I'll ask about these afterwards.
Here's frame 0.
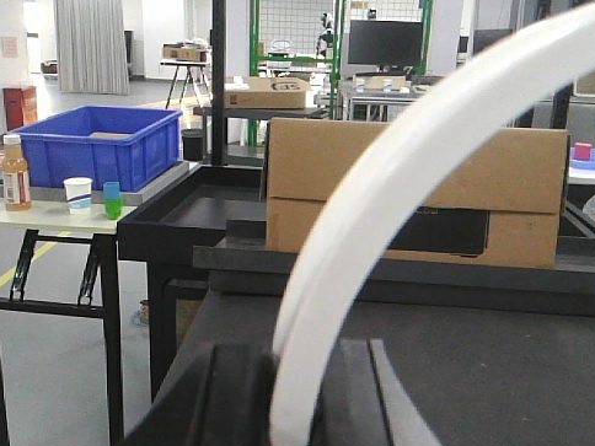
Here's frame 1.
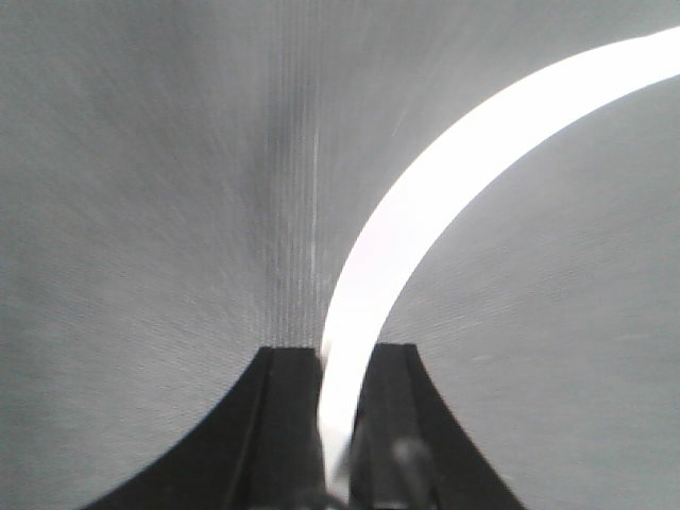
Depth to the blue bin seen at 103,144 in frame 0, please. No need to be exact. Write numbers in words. one hundred fifty-four centimetres
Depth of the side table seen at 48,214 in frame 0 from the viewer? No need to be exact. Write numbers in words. one hundred forty-nine centimetres
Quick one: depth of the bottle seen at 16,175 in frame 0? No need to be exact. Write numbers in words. one hundred forty-nine centimetres
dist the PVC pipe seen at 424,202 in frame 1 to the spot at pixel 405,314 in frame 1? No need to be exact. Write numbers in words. thirteen centimetres
